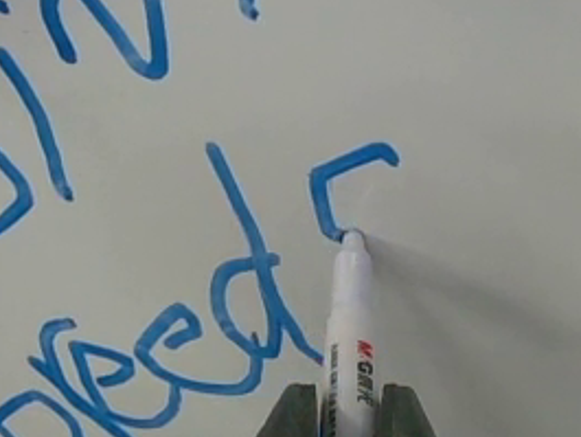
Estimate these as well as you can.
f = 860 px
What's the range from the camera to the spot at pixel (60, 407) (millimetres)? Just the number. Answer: 237
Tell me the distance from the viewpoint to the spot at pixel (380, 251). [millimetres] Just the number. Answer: 193
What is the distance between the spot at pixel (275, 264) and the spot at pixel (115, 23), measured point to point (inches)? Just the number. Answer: 2.4
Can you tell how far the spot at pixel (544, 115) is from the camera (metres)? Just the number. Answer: 0.171
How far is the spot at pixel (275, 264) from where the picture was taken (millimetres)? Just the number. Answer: 201
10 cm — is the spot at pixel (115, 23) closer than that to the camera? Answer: no
